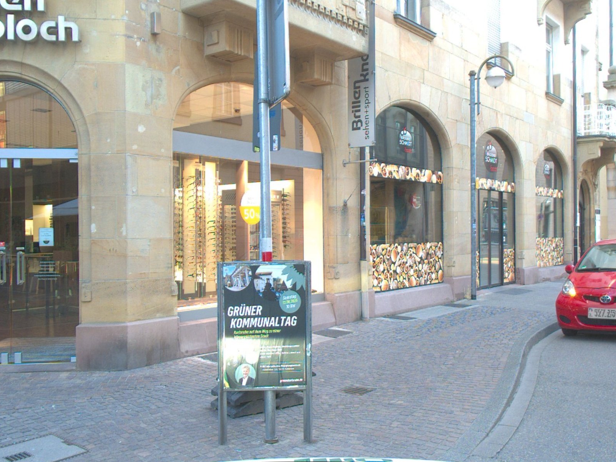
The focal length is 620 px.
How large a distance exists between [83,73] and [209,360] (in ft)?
11.1

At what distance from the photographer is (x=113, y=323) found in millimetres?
6698

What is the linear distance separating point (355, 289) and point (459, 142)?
4.72 metres

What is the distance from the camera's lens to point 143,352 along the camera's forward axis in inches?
268

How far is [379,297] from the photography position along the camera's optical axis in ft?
35.0

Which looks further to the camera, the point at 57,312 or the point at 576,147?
the point at 576,147

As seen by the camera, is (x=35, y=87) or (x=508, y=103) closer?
(x=35, y=87)

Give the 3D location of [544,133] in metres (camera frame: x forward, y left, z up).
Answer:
(17.34, -6.60, 2.60)

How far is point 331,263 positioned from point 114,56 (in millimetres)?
4546

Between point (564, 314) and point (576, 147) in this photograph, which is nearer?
point (564, 314)

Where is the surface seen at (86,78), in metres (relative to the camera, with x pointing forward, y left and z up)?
(6.65, 2.38, 1.55)

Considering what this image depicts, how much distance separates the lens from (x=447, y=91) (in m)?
12.8

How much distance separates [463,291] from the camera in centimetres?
1308

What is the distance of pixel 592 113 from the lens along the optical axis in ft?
69.8

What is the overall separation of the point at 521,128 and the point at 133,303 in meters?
12.2

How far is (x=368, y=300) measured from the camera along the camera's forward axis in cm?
1014

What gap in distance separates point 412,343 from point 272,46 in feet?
15.1

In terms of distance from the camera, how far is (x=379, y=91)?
10681 millimetres

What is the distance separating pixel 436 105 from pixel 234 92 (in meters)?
4.75

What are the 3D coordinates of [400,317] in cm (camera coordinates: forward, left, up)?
(1061, -157, -140)

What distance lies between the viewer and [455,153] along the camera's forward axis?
13.0m

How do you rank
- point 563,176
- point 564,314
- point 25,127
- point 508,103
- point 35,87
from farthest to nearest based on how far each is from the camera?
point 563,176 → point 508,103 → point 25,127 → point 564,314 → point 35,87

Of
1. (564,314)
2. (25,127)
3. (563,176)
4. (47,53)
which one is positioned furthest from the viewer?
(563,176)
